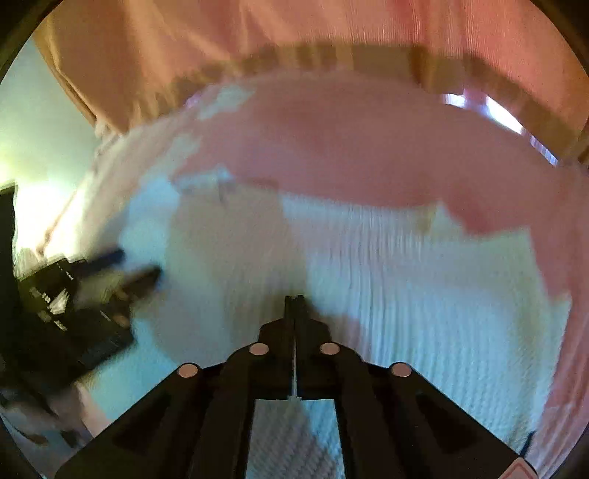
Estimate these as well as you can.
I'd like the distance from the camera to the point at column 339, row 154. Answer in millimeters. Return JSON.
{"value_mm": 206}
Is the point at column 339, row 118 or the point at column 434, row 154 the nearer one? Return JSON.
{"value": "point at column 434, row 154"}
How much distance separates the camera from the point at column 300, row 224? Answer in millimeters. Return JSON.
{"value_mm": 172}
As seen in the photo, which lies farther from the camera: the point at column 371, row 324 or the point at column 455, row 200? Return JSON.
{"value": "point at column 455, row 200"}
